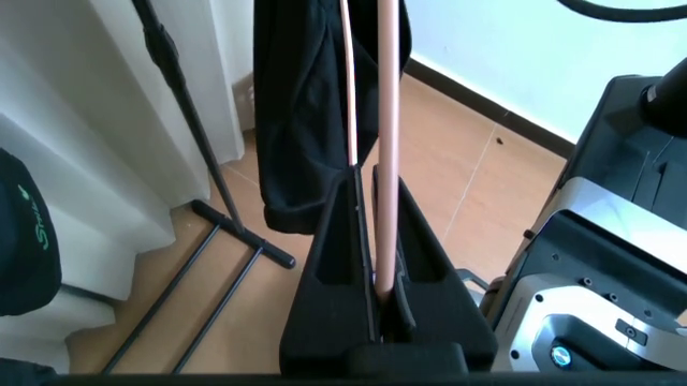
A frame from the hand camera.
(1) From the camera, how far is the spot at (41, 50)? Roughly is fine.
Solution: Around 55 cm.
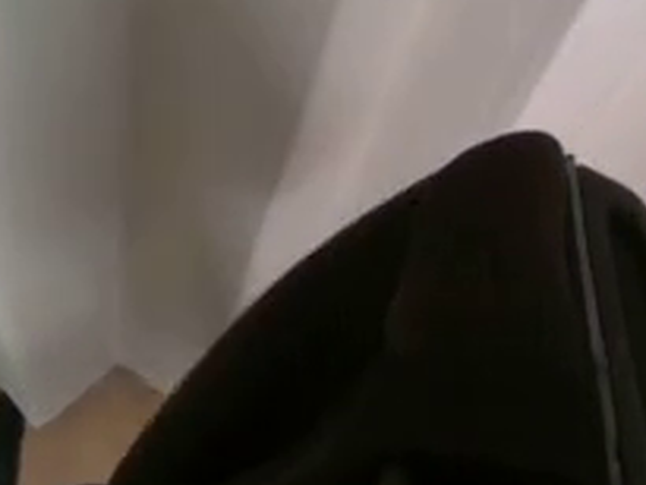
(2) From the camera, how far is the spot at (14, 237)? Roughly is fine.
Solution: Around 84 cm.
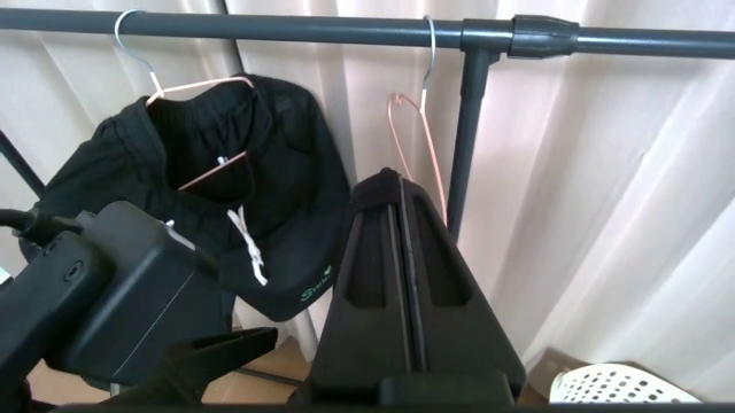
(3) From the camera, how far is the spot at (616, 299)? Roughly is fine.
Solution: Around 81 cm.
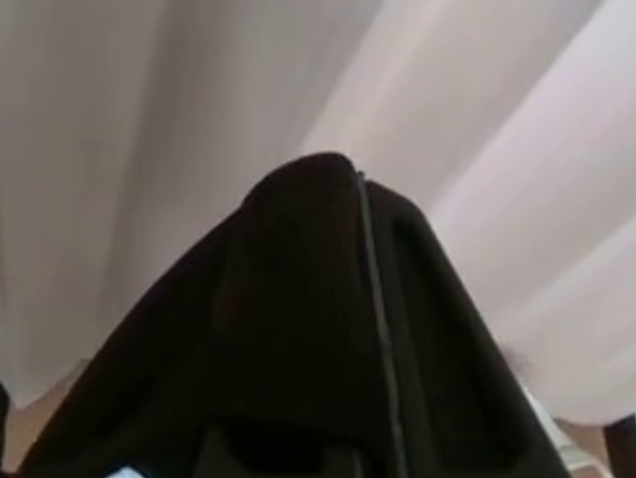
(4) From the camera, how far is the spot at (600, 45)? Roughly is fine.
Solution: Around 61 cm.
